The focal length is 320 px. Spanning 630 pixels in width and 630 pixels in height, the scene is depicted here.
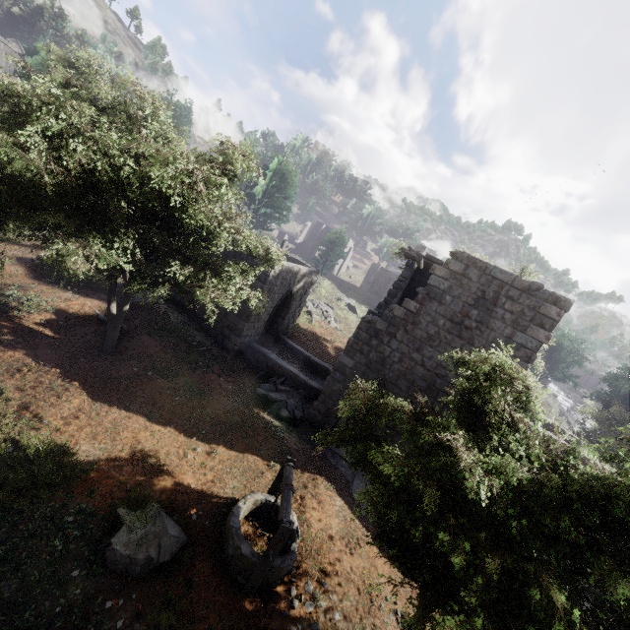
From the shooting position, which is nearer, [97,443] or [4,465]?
[4,465]

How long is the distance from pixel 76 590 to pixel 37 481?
7.88ft

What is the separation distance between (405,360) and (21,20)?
9919 cm

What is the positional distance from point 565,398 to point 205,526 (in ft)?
321

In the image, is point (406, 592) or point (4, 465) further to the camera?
point (406, 592)

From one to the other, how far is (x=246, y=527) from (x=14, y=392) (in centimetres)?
722

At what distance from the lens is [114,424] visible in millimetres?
8875

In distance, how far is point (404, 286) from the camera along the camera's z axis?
52.7 ft

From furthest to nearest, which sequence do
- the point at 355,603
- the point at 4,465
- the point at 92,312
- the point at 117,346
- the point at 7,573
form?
the point at 92,312, the point at 117,346, the point at 355,603, the point at 4,465, the point at 7,573

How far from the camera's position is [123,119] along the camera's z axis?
880cm

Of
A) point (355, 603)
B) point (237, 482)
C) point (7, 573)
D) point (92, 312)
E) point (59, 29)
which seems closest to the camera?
point (7, 573)

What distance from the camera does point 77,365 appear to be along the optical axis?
1012 cm

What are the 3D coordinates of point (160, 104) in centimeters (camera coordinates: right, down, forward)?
(-483, -659, 988)

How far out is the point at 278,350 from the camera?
18641 millimetres

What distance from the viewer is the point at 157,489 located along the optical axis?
316 inches

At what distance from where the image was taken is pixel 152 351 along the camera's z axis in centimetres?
1223

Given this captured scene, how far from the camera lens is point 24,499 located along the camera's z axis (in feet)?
21.2

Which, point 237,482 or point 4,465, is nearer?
point 4,465

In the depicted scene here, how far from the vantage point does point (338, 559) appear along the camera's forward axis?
8672mm

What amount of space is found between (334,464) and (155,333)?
9314 millimetres

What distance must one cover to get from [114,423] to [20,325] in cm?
552

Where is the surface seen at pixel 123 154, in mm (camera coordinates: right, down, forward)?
(-5166, -4343, 8500)

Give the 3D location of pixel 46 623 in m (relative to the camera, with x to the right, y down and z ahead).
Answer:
(-4.67, 5.37, 5.48)
